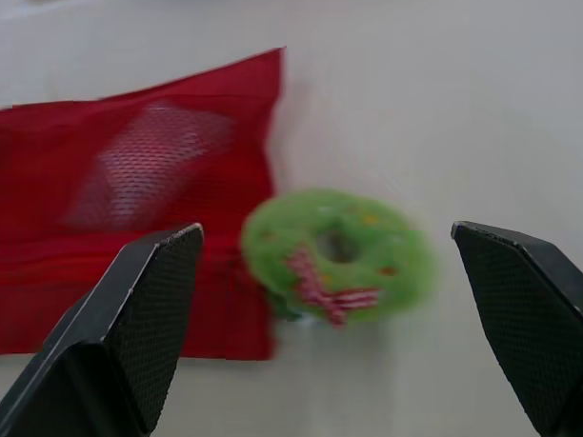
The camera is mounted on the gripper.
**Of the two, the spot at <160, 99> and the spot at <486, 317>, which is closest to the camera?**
spot at <486, 317>

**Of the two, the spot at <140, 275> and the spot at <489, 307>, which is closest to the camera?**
spot at <140, 275>

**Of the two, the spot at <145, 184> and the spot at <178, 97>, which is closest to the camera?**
spot at <145, 184>

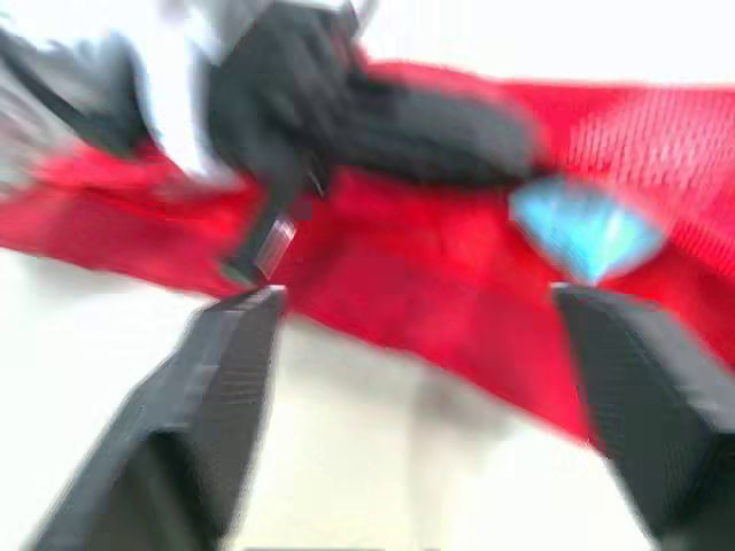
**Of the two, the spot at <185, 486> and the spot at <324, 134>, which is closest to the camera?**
spot at <185, 486>

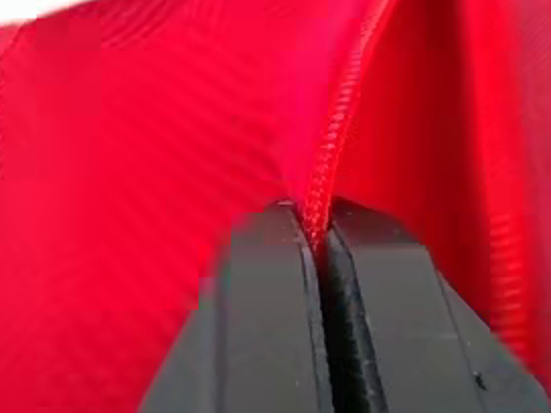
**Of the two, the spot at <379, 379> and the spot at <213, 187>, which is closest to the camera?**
spot at <379, 379>

